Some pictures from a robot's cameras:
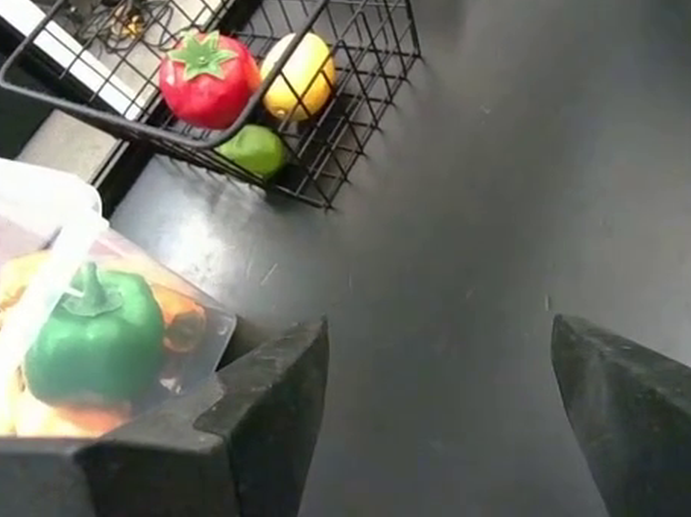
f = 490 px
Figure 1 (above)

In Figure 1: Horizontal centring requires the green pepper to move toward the right.
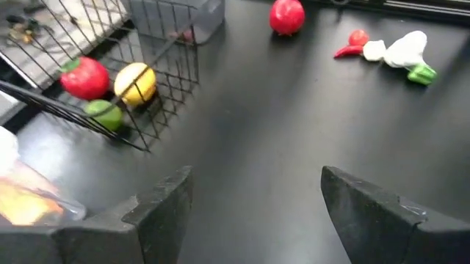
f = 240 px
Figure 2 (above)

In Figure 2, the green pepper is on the right.
